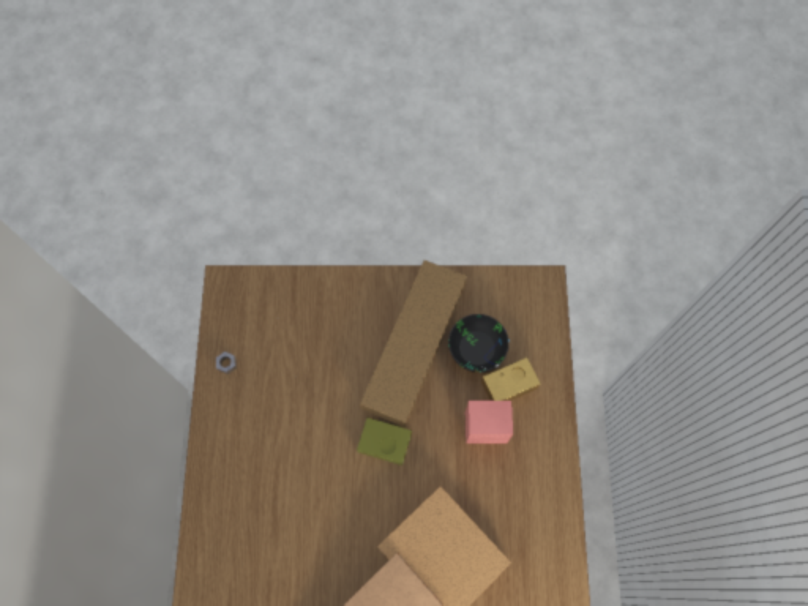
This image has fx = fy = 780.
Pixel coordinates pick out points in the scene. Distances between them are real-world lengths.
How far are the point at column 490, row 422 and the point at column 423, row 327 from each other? Approx. 166 mm
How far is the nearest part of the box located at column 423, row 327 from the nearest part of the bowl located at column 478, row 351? Approx. 8 mm
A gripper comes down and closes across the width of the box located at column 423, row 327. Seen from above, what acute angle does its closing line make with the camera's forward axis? Approx. 67°
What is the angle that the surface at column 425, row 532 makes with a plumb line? Approx. 90°
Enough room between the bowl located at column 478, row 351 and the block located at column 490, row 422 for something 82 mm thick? No
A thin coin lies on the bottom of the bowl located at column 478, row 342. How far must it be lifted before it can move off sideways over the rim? Approx. 27 mm
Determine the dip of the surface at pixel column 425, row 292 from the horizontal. Approx. 0°
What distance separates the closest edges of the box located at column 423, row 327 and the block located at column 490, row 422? Approx. 67 mm
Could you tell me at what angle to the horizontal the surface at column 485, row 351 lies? Approx. 2°
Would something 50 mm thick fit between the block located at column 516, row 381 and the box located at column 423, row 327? Yes
